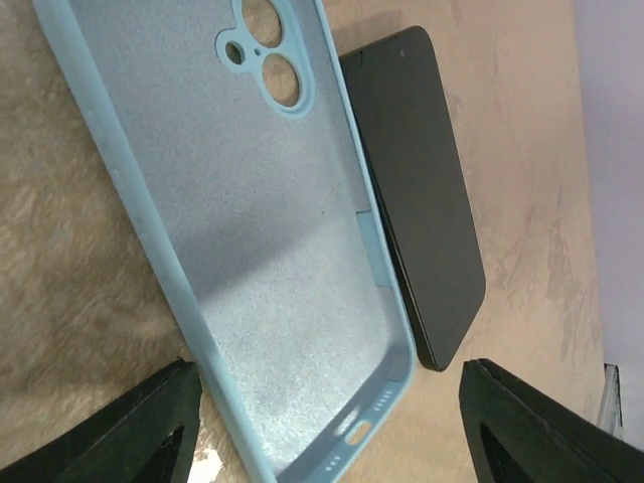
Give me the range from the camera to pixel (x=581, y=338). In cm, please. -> It's about 46.5 cm away.
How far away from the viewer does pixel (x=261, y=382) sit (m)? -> Pixel (x=261, y=382) sits about 0.110 m away.
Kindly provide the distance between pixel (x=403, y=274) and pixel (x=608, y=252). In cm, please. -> About 58.6 cm apart.
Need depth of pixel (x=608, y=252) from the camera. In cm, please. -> Depth: 58.8 cm.
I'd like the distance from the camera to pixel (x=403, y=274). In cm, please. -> 15.8 cm.
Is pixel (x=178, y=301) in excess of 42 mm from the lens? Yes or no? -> yes
